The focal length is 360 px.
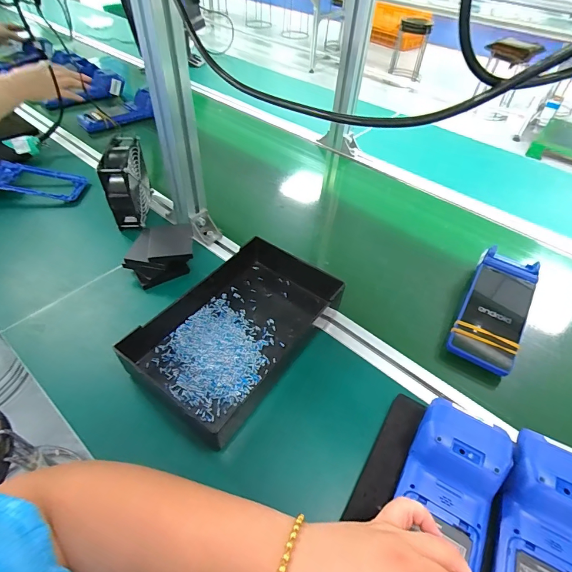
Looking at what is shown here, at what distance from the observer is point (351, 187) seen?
32.53 inches

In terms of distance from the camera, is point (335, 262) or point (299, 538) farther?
point (335, 262)

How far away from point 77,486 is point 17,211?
0.538 meters

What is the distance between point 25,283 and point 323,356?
2.542 feet

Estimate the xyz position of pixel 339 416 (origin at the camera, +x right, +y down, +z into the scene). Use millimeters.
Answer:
(62, 152, 418)

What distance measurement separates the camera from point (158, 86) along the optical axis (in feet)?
1.522

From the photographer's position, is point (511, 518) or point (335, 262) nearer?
point (511, 518)

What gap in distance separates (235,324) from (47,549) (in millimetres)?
287

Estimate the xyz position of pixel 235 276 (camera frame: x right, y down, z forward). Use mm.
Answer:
(-76, -14, 536)

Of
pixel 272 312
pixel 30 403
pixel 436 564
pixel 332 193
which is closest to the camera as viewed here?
pixel 436 564

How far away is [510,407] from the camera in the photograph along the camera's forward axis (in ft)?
1.474

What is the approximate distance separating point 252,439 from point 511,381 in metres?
0.342

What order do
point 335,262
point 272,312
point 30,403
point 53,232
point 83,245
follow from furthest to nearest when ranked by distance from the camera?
point 30,403, point 83,245, point 53,232, point 335,262, point 272,312

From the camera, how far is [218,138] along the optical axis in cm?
85.3

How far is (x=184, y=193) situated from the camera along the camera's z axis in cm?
57.0

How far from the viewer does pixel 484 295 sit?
0.520 m

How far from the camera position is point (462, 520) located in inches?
12.79

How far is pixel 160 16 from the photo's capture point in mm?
413

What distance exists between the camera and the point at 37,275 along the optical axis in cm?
86.5

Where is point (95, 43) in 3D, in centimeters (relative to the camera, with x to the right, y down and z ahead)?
(-78.7, -99.8, 148.0)

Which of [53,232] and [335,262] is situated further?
[53,232]

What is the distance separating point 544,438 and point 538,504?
0.205 ft

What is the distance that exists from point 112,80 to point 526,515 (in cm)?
128.7
